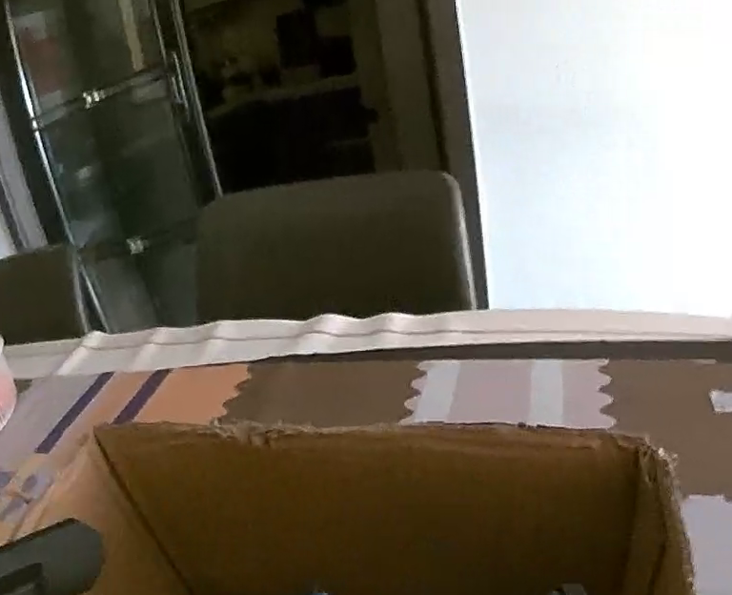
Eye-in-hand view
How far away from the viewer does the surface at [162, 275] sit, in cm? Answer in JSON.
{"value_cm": 184.7}
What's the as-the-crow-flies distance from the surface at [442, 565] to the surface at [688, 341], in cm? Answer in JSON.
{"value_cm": 36.6}
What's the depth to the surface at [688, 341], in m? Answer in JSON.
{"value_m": 0.467}
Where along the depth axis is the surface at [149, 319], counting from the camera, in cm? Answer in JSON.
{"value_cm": 195.5}
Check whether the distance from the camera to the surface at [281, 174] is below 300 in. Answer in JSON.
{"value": true}
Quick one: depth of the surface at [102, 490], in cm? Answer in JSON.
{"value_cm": 23.5}
